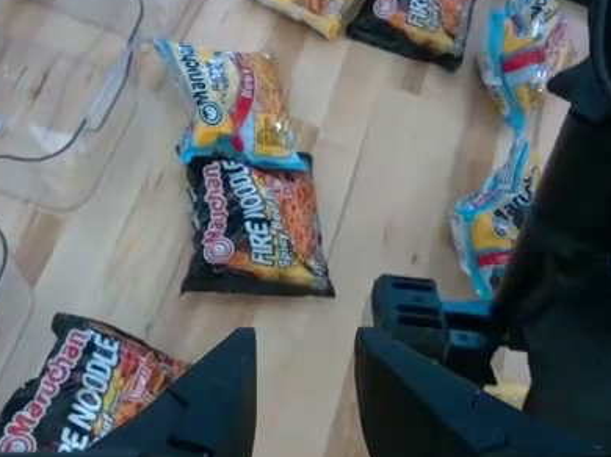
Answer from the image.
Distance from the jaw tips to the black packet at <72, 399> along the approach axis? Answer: 18.6 centimetres
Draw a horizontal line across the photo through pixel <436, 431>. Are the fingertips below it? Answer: no
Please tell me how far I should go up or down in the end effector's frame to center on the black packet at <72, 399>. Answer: down: 14.4 centimetres
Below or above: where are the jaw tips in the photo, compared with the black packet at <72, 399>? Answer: above
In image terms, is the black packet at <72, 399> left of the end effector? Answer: yes
